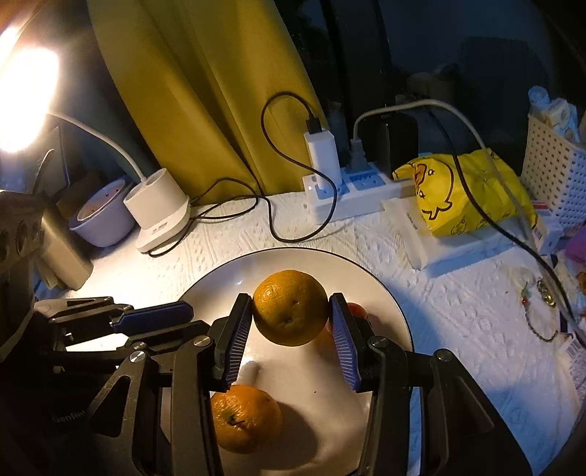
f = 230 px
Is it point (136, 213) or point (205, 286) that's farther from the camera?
point (136, 213)
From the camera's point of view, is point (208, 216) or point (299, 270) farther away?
point (208, 216)
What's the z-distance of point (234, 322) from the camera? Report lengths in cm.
9.2 centimetres
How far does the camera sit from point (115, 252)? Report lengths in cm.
30.8 centimetres
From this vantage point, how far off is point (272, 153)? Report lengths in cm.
26.8 centimetres
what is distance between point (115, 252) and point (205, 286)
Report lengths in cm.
26.8 centimetres
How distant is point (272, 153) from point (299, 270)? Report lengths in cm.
16.3 centimetres
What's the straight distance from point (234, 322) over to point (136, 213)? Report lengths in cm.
30.2 centimetres
